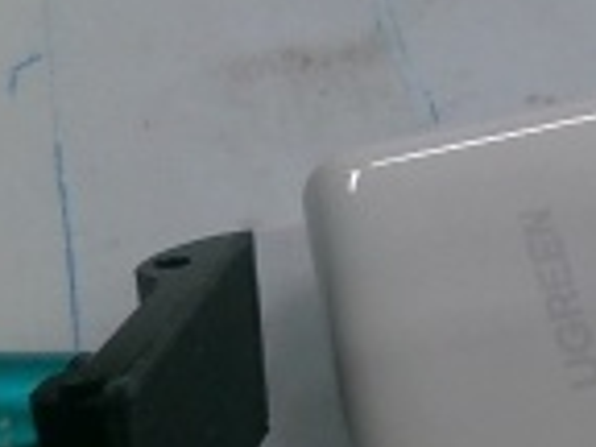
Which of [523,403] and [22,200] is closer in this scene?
[523,403]

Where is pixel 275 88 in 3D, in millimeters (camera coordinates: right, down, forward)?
(-3, -21, 147)

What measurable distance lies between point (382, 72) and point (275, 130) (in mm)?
20

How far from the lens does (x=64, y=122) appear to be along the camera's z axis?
0.497 ft

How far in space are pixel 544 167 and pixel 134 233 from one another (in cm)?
6.5

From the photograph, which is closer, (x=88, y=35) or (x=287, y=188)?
(x=287, y=188)

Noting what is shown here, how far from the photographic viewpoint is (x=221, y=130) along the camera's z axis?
145mm

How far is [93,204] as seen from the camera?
141 mm

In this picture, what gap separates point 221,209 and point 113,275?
1.8 centimetres

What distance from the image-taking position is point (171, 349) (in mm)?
78

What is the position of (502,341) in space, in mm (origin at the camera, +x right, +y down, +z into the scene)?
(20, 12, 86)

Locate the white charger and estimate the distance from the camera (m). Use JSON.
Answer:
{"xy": [564, 349], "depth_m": 0.085}

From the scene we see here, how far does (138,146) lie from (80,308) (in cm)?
2.8

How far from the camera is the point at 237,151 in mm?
142

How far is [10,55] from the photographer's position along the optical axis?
16.2 centimetres

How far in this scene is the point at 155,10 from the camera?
162 mm

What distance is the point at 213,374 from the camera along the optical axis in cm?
8.7

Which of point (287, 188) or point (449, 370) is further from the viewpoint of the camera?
point (287, 188)
